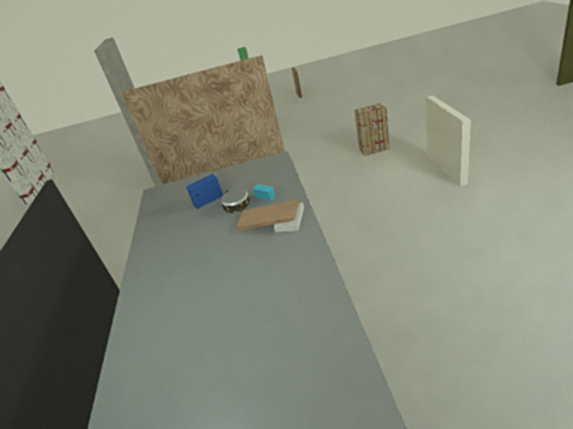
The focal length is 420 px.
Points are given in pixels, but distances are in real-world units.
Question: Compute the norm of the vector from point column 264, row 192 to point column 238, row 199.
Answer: Approx. 3.1 in.

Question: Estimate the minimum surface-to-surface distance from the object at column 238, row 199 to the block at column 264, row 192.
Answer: Approx. 0.8 in.

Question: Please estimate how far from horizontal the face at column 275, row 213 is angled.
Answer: Approx. 8 deg.

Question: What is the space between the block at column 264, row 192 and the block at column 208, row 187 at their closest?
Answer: Approx. 4.7 in.

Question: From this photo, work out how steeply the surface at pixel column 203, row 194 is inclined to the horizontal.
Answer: Approx. 90 deg.

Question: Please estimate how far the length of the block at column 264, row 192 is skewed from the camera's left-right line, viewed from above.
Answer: Approx. 34 deg.

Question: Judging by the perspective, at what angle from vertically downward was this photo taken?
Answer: Approx. 56 deg.

